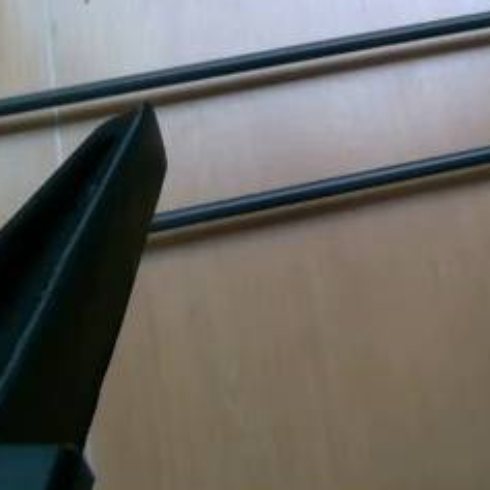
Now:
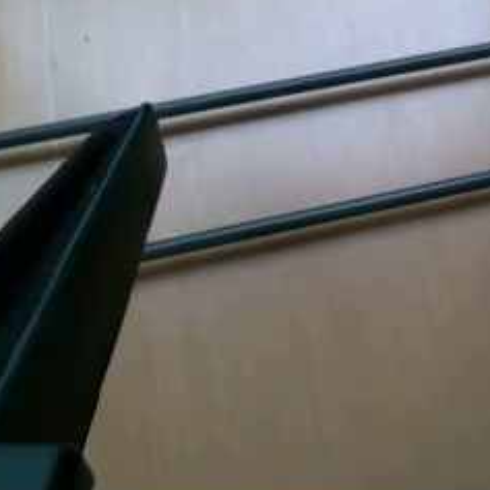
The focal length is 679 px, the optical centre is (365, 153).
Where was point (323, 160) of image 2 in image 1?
[332, 130]
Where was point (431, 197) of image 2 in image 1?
[442, 170]
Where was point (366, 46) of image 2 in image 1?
[378, 11]
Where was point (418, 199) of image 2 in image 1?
[429, 172]
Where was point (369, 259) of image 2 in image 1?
[378, 233]
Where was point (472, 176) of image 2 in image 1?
[485, 149]
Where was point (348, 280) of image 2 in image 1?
[356, 254]
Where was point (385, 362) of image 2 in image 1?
[393, 338]
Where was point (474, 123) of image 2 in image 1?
[488, 92]
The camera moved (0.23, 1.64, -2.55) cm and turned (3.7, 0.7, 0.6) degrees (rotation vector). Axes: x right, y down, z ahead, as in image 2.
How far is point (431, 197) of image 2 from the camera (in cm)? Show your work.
Match in image 1: (442, 170)
Lens distortion: small
With the camera's turn undone = (442, 170) rotated by (-3.7, -0.7, -0.6) degrees = (434, 213)
Shift in y = 213 - 197 = 16 px
Pixels from centre = 213 - 153 = 60 px
Depth = (focal length * move down - pixels from centre * move ahead) / shift = (679 * 1.64 - 60 * (-2.55)) / 16 = (1113.56 - (-153)) / 16 = 1266.56 / 16 = 79.2 cm
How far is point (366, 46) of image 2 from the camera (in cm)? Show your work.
Match in image 1: (378, 11)
Lens distortion: small
With the camera's turn undone = (378, 11) rotated by (-3.7, -0.7, -0.6) degrees = (368, 56)
Shift in y = 56 - 46 = 10 px
Pixels from centre = 56 - 153 = -97 px
Depth = (focal length * move down - pixels from centre * move ahead) / shift = (679 * 1.64 - (-97) * (-2.55)) / 10 = (1113.56 - 247.35) / 10 = 866.21 / 10 = 86.6 cm
